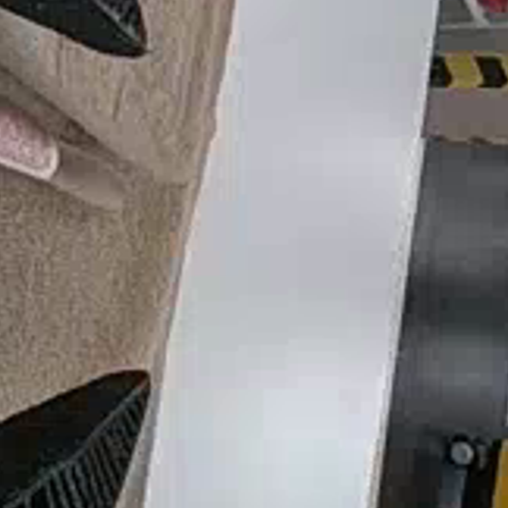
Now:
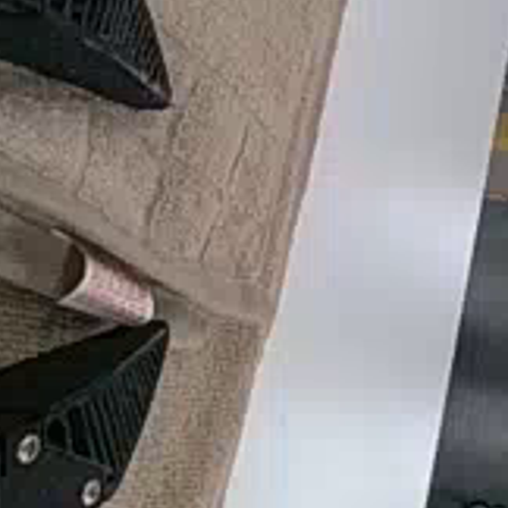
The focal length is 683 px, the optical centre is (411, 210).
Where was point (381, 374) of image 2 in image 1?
[323, 276]
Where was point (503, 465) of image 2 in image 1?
[482, 403]
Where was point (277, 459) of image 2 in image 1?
[218, 345]
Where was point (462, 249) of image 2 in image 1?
[403, 162]
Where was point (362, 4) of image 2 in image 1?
out of view
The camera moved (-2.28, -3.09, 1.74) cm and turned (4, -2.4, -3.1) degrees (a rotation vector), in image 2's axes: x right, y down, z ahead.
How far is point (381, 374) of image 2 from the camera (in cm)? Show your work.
In image 1: (323, 276)
Lens distortion: small
With the camera's turn undone = (323, 276) rotated by (-4, 2.4, 3.1) degrees = (347, 320)
Shift in y = 320 - 374 = -54 px
Pixels from centre = 320 - 210 = 110 px
Depth = (focal length * move down - pixels from centre * move ahead) / shift = (683 * (-3.09) - 110 * 1.74) / (-54) = (-2110.47 - 191.4) / (-54) = -2301.87 / (-54) = 42.6 cm
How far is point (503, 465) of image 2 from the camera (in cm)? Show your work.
In image 1: (482, 403)
Lens distortion: small
With the camera's turn undone = (482, 403) rotated by (-4, 2.4, 3.1) degrees = (501, 461)
Shift in y = 461 - 465 = -4 px, too small to triangulate
Depth: about 522.2 cm
